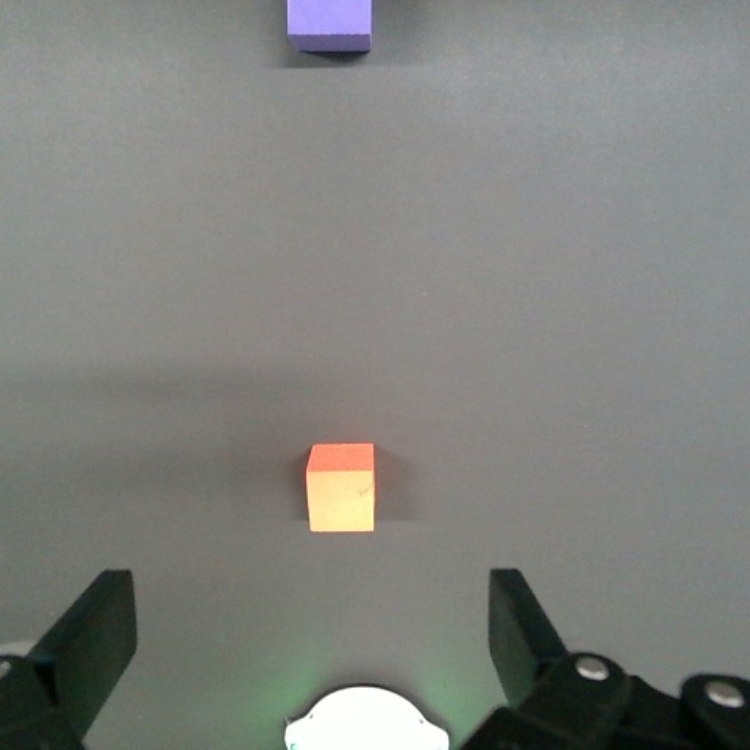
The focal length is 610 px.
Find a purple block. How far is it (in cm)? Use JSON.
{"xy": [321, 24], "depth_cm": 44.5}
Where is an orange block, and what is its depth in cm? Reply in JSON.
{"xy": [341, 469], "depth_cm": 54.9}
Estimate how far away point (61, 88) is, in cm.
51.9
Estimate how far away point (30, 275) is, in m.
0.570
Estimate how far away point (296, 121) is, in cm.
51.4
